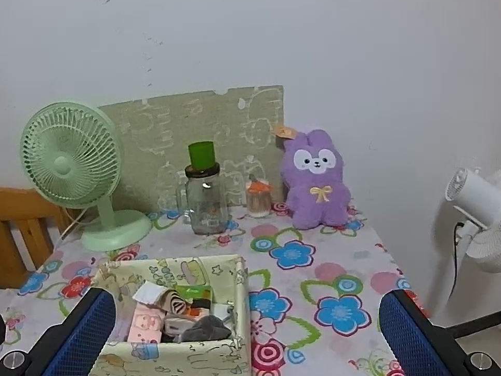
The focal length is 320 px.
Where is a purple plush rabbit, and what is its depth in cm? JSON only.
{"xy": [311, 166], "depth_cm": 65.0}
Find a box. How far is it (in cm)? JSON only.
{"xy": [184, 368], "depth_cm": 28.3}
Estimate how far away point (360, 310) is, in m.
0.416
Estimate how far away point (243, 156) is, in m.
0.747
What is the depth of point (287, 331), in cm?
39.9
